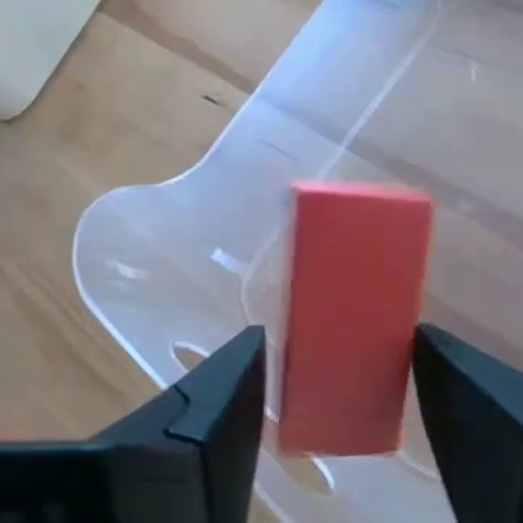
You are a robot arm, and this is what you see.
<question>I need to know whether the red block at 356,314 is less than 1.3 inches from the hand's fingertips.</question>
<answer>yes</answer>
